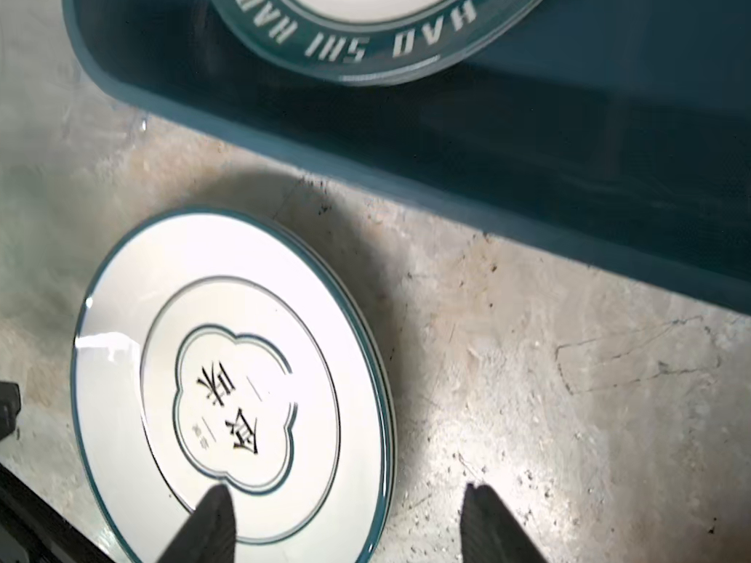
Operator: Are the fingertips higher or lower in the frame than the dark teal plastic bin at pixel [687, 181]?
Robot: In the frame, the fingertips appear lower than the dark teal plastic bin at pixel [687, 181].
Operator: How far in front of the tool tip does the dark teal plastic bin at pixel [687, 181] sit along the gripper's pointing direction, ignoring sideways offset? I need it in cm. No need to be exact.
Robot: Along the gripper's pointing direction, the dark teal plastic bin at pixel [687, 181] lies ahead of the fingertips by 10 cm.
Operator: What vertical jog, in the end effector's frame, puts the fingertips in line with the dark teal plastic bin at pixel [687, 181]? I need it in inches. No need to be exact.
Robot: The up/down offset of the dark teal plastic bin at pixel [687, 181] from the tool axis, in gripper coordinates, is 1 in up.
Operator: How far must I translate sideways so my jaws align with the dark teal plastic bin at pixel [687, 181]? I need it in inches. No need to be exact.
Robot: For the fingers to line up with the dark teal plastic bin at pixel [687, 181], the hand should shift 5 in to the right.
